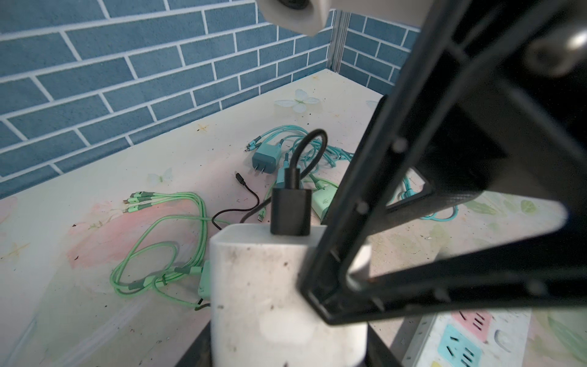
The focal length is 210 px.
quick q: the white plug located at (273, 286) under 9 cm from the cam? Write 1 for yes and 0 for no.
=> 1
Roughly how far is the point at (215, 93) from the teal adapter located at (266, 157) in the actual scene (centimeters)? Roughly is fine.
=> Estimated: 26 cm.
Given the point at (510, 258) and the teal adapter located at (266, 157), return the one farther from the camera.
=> The teal adapter located at (266, 157) is further away.
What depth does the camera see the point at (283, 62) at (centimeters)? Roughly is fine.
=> 58 cm from the camera.
